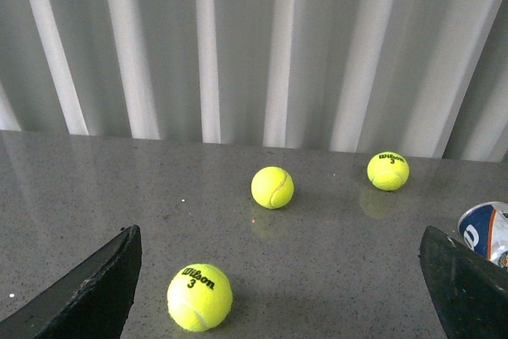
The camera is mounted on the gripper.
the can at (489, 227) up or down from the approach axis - Down.
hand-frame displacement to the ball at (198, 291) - Left 2 inches, down 8 inches, forward 6 inches.
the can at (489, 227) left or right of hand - Right.
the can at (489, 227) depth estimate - 16 inches.
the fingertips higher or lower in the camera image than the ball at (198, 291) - Higher.
